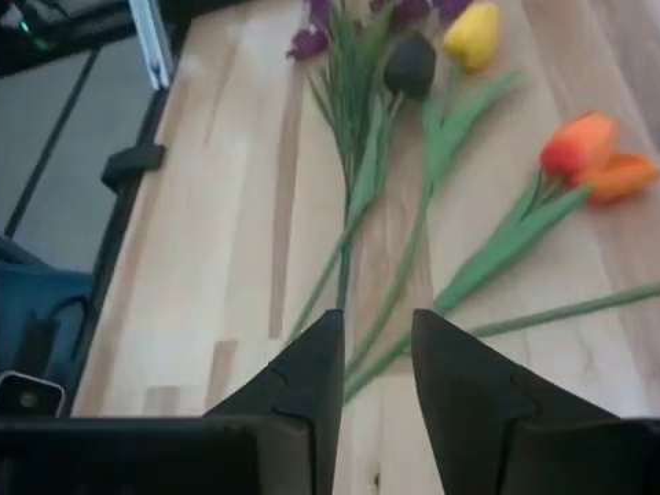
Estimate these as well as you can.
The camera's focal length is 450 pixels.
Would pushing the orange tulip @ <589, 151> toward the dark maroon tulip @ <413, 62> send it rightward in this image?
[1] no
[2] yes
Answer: 1
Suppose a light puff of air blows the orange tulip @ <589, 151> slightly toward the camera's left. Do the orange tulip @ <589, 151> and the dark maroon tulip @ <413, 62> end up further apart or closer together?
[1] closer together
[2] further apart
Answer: 1
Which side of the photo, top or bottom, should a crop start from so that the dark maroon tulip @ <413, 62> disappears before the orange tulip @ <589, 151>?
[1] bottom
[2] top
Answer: 2
